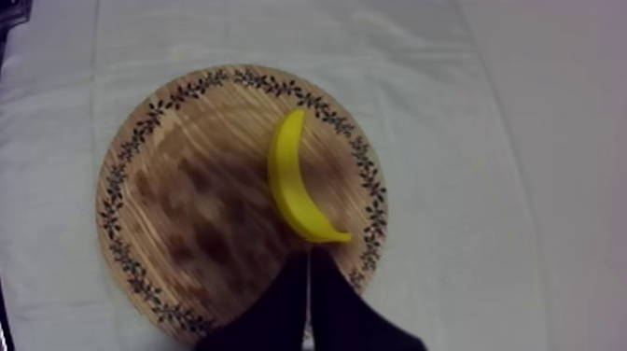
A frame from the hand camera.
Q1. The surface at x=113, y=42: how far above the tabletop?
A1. 0.0 cm

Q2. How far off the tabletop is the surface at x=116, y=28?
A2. 0.0 cm

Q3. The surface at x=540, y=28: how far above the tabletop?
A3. 10.0 cm

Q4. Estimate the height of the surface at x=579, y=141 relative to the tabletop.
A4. 9.6 cm

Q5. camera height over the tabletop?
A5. 36.3 cm

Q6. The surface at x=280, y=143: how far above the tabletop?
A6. 2.6 cm

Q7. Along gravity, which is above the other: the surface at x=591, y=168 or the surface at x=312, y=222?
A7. The surface at x=591, y=168

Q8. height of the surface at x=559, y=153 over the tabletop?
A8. 6.3 cm

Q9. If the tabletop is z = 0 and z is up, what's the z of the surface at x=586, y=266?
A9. 6.7 cm

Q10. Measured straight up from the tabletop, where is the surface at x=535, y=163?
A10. 2.2 cm

